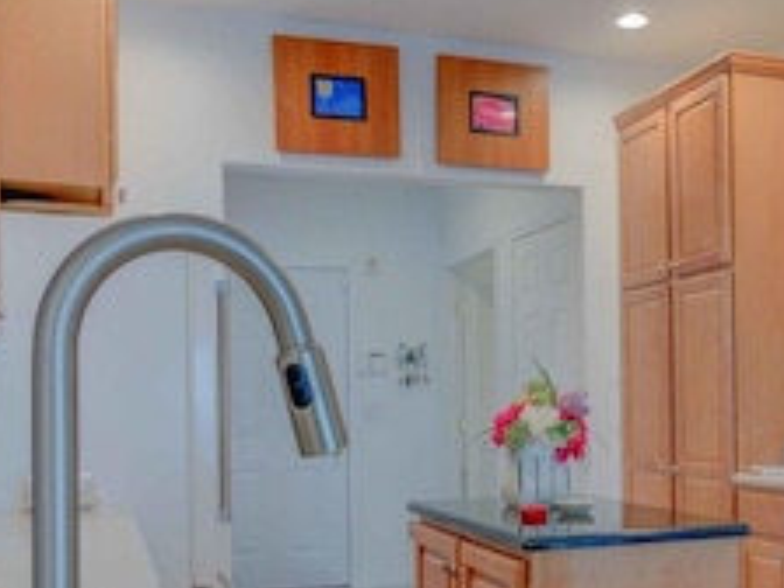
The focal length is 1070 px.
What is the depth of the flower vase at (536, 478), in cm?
319.9
